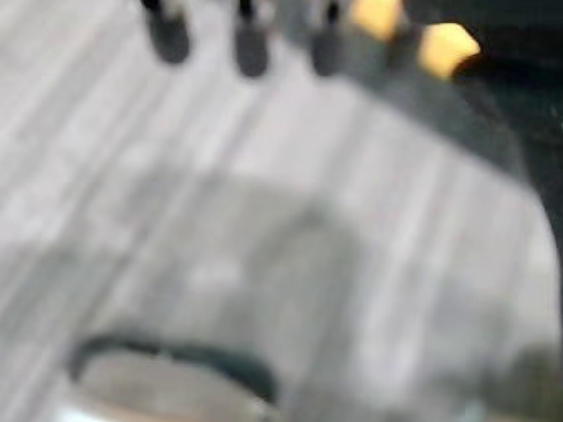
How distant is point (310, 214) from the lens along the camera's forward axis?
0.526 m

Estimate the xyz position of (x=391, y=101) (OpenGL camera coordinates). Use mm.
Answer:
(128, 128, -578)

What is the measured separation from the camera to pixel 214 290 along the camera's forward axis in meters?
0.488

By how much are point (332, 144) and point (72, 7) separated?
0.311 m

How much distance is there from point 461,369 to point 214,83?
0.397m

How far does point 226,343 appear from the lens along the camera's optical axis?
48.2cm

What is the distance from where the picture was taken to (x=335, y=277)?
0.522m

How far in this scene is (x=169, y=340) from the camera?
470mm

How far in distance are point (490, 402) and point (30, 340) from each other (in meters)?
0.454

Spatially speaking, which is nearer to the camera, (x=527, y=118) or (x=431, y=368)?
(x=527, y=118)

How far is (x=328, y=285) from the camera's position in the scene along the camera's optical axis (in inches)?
20.40

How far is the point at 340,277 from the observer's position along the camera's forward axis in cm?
52.3

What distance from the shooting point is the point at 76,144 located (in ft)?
1.571

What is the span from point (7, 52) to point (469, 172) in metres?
0.515

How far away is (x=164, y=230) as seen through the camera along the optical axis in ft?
1.594

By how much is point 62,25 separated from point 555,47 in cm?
53.3

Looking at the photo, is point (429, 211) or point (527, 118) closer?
point (527, 118)

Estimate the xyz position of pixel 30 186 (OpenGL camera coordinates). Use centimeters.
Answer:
(-23.5, 2.3, -46.1)

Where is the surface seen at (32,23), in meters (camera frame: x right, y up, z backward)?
(-0.253, 0.190, -0.488)

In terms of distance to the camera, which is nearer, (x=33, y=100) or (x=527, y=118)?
(x=527, y=118)

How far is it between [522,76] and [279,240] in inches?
17.62
